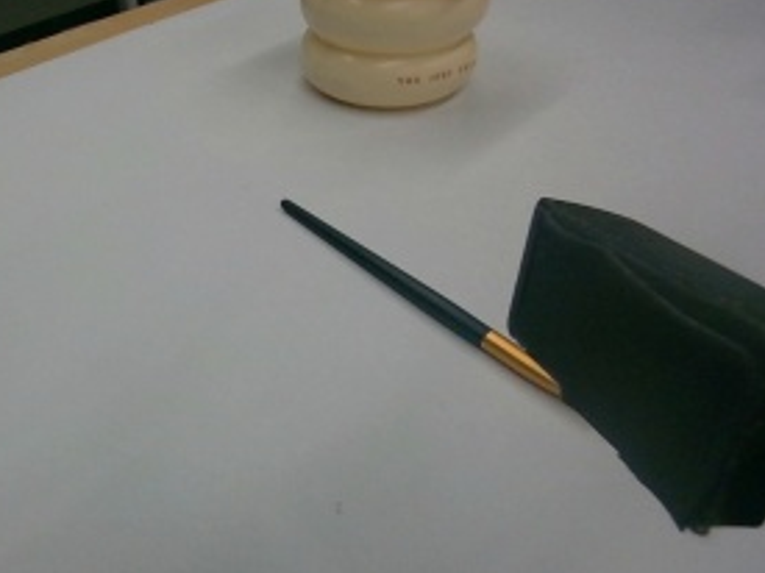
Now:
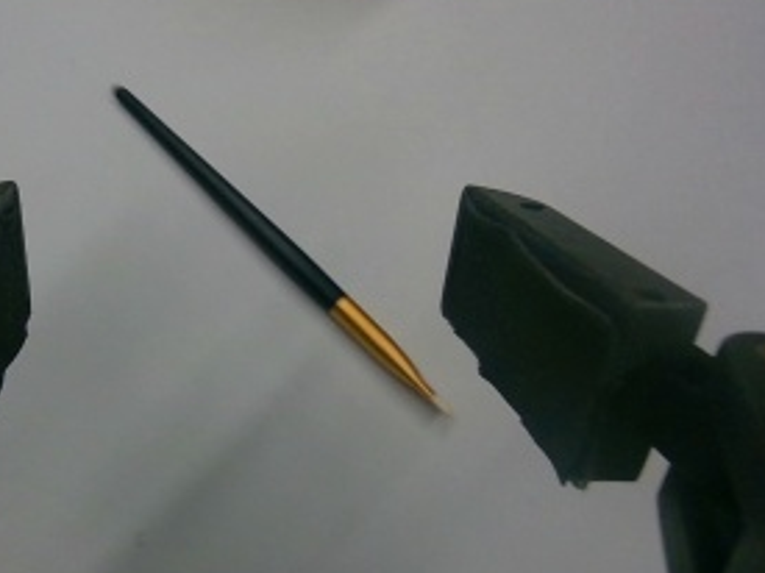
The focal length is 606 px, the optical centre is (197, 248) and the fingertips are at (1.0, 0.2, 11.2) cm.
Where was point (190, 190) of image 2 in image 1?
[343, 264]
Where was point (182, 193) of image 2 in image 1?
[339, 265]
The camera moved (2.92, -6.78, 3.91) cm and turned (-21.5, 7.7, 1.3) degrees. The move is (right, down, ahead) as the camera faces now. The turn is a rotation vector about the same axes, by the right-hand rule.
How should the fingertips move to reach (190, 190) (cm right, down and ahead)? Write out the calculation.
Same point in image 1: (343, 264)
Lens distortion: small
Corrected for the turn = (343, 264) rotated by (21.5, -7.7, -1.3) degrees = (262, 27)
Shift in y = 27 - 190 = -163 px
Pixels from centre = 27 - 248 = -221 px
Depth = (focal length * move down - pixels from centre * move ahead) / shift = (606 * (-6.78) - (-221) * 3.91) / (-163) = (-4108.68 - (-864.11)) / (-163) = -3244.57 / (-163) = 19.9 cm
Right of the camera = (x - centre x) * depth / focal length = (190 - 197) * 19.9 / 606 = -0.2 cm
Down from the camera = (y - centre y) * depth / focal length = (190 - 248) * 19.9 / 606 = -1.9 cm
From the fingertips = (right, down, depth) - fingertips = (-0.2, -1.9, 19.9) - (1.0, 0.2, 11.2) = (-1.2, -2.1, 8.7) cm
Between the fingers? no
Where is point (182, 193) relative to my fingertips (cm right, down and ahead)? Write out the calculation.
Same point in image 1: (339, 265)
Lens distortion: small
Corrected for the turn = (339, 265) rotated by (21.5, -7.7, -1.3) degrees = (258, 28)
Shift in y = 28 - 193 = -165 px
Pixels from centre = 28 - 248 = -220 px
Depth = (focal length * move down - pixels from centre * move ahead) / shift = (606 * (-6.78) - (-220) * 3.91) / (-165) = (-4108.68 - (-860.2)) / (-165) = -3248.48 / (-165) = 19.7 cm
Right of the camera = (x - centre x) * depth / focal length = (182 - 197) * 19.7 / 606 = -0.5 cm
Down from the camera = (y - centre y) * depth / focal length = (193 - 248) * 19.7 / 606 = -1.8 cm
From the fingertips = (right, down, depth) - fingertips = (-0.5, -1.8, 19.7) - (1.0, 0.2, 11.2) = (-1.5, -2.0, 8.5) cm
Between the fingers? no
